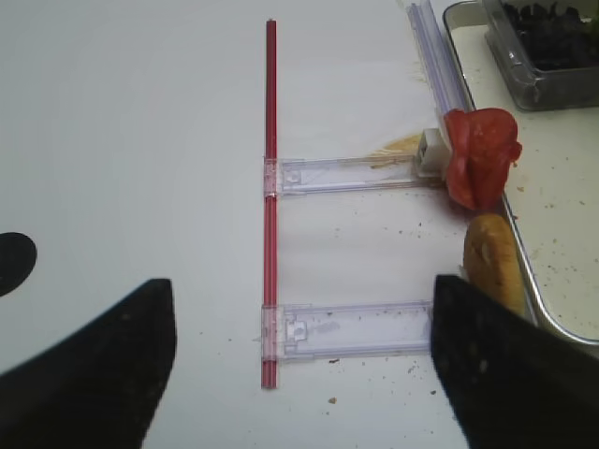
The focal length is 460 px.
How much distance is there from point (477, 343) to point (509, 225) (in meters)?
0.24

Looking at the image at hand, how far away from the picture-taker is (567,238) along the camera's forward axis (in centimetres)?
35.0

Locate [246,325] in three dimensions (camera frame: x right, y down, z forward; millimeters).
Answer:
(-39, 88, 328)

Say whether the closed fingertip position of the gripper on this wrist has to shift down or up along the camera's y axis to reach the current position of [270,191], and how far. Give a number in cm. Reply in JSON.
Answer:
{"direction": "up", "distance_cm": 3.8}

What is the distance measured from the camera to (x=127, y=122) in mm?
450

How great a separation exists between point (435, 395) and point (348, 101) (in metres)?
0.28

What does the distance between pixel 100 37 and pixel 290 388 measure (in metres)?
0.44

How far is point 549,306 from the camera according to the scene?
32.0 cm

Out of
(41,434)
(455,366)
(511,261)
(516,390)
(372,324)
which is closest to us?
(41,434)

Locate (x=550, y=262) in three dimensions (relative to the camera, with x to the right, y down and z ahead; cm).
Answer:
(18.4, 4.3, 34.0)

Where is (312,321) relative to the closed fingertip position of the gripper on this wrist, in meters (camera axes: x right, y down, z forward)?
(0.007, 0.056, 0.206)

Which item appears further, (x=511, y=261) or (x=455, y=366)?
(x=511, y=261)

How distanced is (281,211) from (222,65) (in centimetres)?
20.0

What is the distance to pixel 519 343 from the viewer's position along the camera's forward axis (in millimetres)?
83

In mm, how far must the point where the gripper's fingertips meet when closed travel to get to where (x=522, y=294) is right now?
199

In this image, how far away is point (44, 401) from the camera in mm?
64

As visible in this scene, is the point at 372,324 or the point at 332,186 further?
the point at 332,186

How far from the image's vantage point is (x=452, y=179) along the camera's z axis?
34.6 centimetres

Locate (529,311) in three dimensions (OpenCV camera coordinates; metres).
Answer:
(0.154, 0.073, 0.312)

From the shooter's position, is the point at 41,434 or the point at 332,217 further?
the point at 332,217

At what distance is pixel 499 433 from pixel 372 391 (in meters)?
0.23

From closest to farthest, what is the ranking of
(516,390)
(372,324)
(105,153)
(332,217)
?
1. (516,390)
2. (372,324)
3. (332,217)
4. (105,153)

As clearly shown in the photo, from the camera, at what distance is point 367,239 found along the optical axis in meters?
0.36

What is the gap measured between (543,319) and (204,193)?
272 mm

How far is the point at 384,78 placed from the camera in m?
0.47

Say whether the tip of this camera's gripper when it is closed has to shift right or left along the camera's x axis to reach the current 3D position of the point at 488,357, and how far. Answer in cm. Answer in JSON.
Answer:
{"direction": "right", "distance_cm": 3.6}

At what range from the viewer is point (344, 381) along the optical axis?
30.4cm
